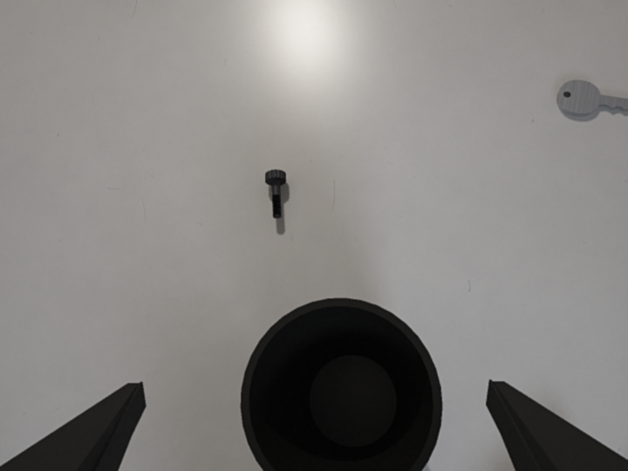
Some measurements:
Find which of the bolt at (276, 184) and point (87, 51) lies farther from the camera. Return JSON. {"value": "point (87, 51)"}
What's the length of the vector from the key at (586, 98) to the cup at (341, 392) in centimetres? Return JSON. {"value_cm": 20.8}
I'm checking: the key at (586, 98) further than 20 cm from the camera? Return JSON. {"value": true}
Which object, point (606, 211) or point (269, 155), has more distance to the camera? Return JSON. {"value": "point (269, 155)"}
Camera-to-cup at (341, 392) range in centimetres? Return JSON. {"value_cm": 23.6}
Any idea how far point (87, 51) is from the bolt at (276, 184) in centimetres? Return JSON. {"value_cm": 17.9}
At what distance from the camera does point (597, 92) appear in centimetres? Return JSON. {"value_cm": 27.0}
